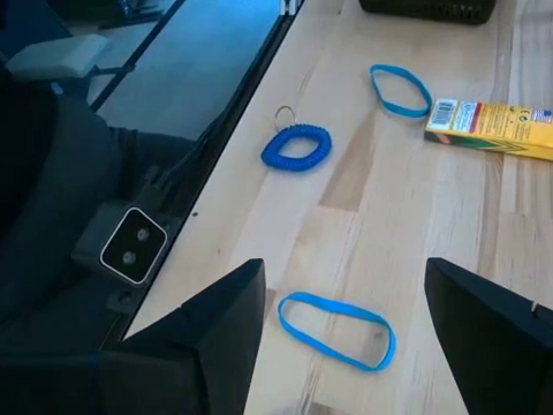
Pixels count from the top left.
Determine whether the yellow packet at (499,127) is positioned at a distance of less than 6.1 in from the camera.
No
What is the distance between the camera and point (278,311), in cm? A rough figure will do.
Approx. 24 cm
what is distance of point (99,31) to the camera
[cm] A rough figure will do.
Approx. 240 cm
